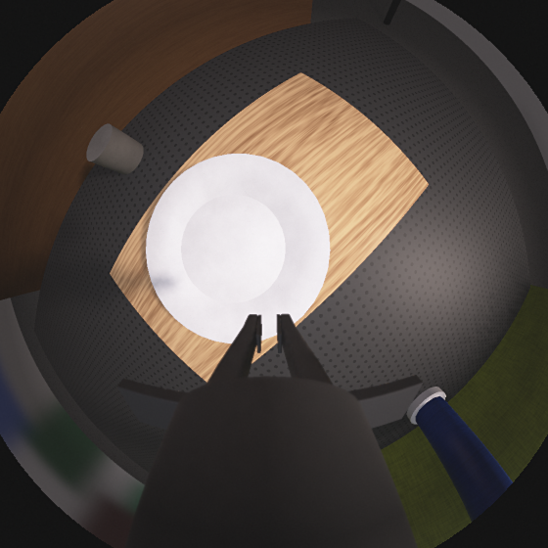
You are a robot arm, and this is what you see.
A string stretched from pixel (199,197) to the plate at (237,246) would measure 8.1 cm.
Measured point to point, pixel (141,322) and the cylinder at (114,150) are 26.6 cm apart.
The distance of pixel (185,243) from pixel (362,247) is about 22.6 cm.
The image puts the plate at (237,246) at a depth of 23.4 cm.
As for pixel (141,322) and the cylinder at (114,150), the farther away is pixel (141,322).
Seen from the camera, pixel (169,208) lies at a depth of 22.2 cm.
